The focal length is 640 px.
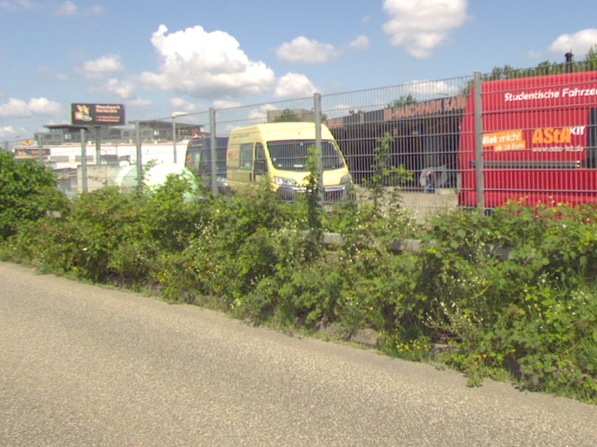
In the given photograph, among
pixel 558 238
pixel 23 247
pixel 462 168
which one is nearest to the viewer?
pixel 558 238

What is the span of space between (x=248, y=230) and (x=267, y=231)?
1.92 feet

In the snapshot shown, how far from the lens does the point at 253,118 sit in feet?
31.0

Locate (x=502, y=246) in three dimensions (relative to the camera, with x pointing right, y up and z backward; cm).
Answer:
(171, -19, -523)

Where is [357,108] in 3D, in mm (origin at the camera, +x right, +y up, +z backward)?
(745, 1417, -7948)

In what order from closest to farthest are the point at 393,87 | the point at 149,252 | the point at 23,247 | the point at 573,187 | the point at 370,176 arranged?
the point at 370,176 < the point at 573,187 < the point at 393,87 < the point at 149,252 < the point at 23,247

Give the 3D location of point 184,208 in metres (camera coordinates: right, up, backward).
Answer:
(-1.35, 0.19, -7.74)

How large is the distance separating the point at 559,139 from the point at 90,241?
6.20m

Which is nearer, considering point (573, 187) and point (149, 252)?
point (573, 187)

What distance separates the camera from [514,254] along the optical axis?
4997 mm

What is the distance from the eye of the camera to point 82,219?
375 inches

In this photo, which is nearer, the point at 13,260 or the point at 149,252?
the point at 149,252

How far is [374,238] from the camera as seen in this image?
19.9ft

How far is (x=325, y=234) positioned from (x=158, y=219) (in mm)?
2199

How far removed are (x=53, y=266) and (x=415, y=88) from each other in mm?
6410

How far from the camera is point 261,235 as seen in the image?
24.1 feet

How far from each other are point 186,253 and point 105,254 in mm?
1598

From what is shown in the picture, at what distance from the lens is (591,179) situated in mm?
6819

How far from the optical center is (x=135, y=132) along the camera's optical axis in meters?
12.1

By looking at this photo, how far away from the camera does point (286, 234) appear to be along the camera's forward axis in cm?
702

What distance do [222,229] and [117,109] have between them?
3303 centimetres

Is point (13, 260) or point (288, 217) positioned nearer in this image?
point (288, 217)

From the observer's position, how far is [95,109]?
37675mm
